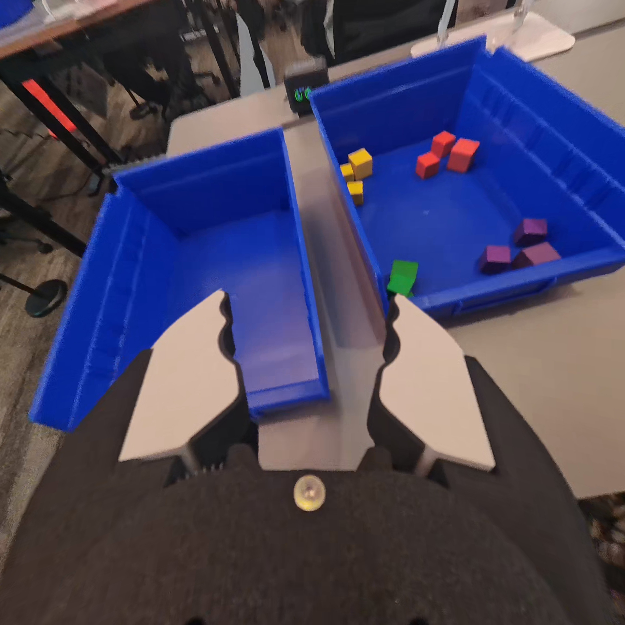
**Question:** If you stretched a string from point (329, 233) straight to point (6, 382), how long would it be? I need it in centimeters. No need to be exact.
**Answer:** 188 cm

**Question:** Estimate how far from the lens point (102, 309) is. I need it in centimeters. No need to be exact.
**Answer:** 25 cm

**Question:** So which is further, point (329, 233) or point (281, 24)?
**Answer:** Point (281, 24)

